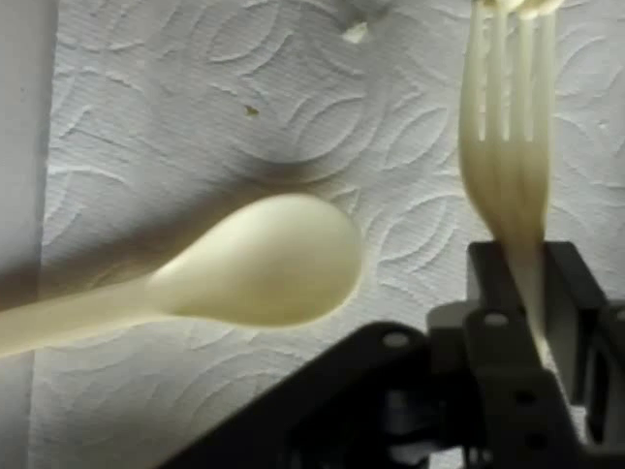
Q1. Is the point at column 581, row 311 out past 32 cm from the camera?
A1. no

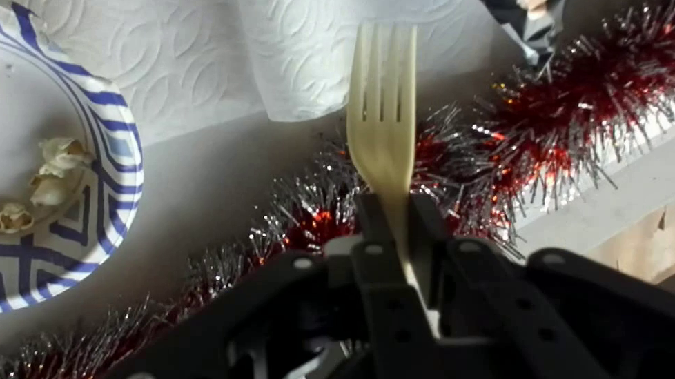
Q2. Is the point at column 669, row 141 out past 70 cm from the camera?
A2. no

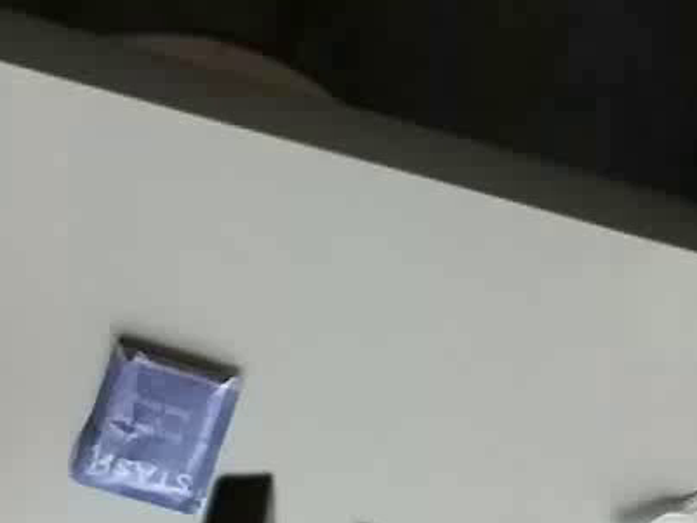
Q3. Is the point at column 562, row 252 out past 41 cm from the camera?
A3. yes

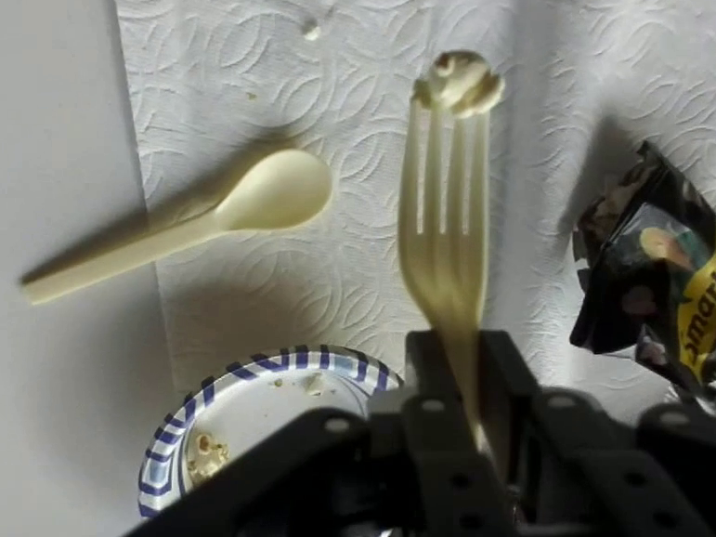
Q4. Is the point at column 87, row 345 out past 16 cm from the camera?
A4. yes

